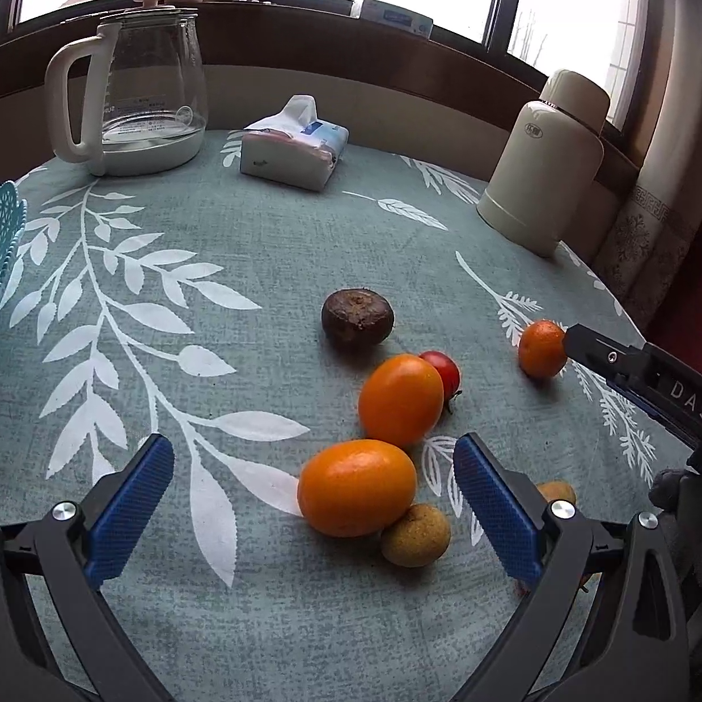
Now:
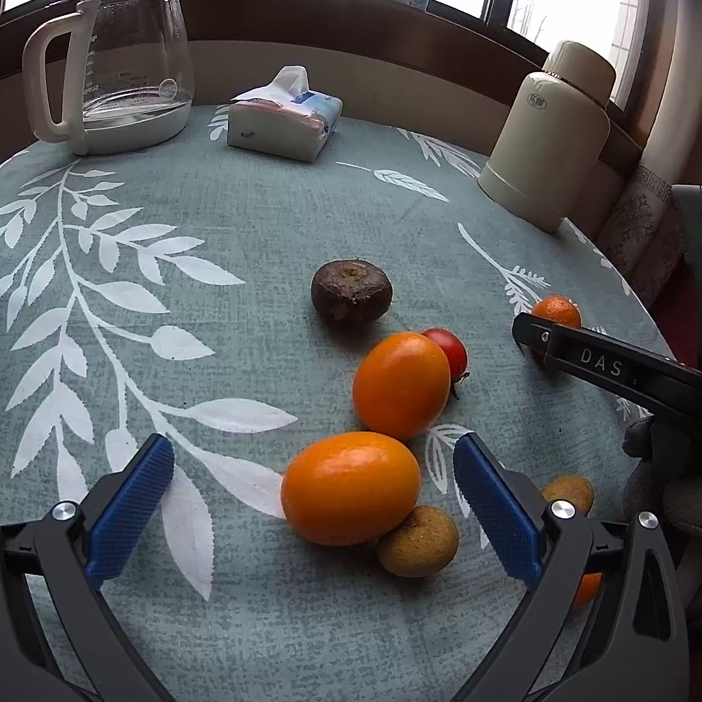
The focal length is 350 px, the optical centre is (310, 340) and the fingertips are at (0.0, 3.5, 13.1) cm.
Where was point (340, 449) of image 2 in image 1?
[349, 453]
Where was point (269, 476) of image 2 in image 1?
[285, 478]
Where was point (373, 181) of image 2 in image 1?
[377, 210]
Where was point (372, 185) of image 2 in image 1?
[377, 214]
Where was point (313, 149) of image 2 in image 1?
[322, 179]
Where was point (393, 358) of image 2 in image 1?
[394, 377]
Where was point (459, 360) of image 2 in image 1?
[452, 380]
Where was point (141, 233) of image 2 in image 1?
[163, 257]
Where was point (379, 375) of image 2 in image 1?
[381, 391]
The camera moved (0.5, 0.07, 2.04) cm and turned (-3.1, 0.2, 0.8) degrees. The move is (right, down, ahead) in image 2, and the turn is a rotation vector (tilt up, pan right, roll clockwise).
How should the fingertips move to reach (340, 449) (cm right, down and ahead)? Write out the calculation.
Match in image 1: (349, 453)
Lens distortion: small
Corrected for the turn = (349, 453) rotated by (3.1, -0.2, -0.8) degrees = (349, 432)
Shift in y = 432 - 449 = -17 px
Pixels from centre = 432 - 340 = 92 px
Depth = (focal length × move down - pixels from centre × move ahead) / shift = (350 × 0.07 - 92 × 2.04) / (-17) = (24.5 - 187.68) / (-17) = -163.18 / (-17) = 9.6 cm
Right of the camera = (x - centre x) × depth / focal length = (340 - 310) × 9.6 / 350 = 0.8 cm
Down from the camera = (y - centre y) × depth / focal length = (449 - 340) × 9.6 / 350 = 3.0 cm
From the fingertips = (right, down, depth) - fingertips = (0.8, 3.0, 9.6) - (0.0, 3.5, 13.1) = (0.8, -0.5, -3.5) cm
Is that point where the fingertips would close? maybe
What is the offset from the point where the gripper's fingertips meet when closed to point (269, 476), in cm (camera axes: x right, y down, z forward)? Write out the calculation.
Match in image 1: (285, 478)
Lens distortion: small
Corrected for the turn = (285, 478) rotated by (3.1, -0.2, -0.8) degrees = (286, 457)
Shift in y = 457 - 476 = -19 px
Pixels from centre = 457 - 340 = 117 px
Depth = (focal length × move down - pixels from centre × move ahead) / shift = (350 × 0.07 - 117 × 2.04) / (-19) = (24.5 - 238.68) / (-19) = -214.18 / (-19) = 11.3 cm
Right of the camera ≈ -1.4 cm
Down from the camera ≈ 4.7 cm
From the fingertips = (right, down, depth) - fingertips = (-1.4, 4.7, 11.3) - (0.0, 3.5, 13.1) = (-1.4, 1.2, -1.8) cm
Is that point where the fingertips would close? yes
